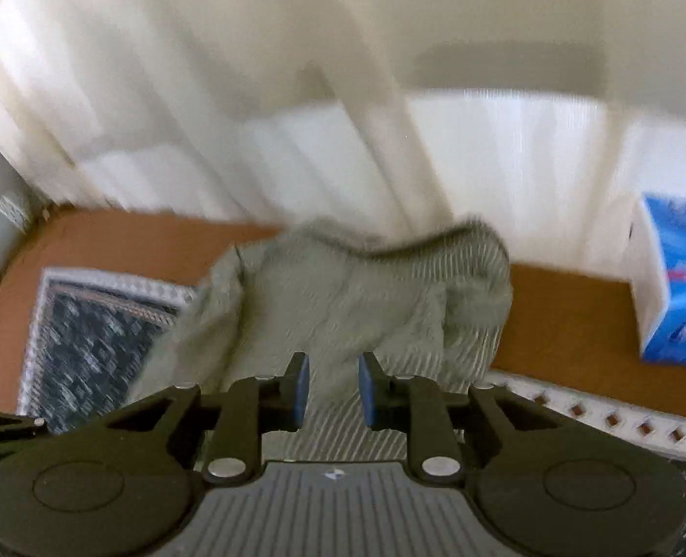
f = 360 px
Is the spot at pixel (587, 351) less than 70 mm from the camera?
no

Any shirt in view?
yes

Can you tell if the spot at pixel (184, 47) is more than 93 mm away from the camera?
yes

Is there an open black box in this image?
no

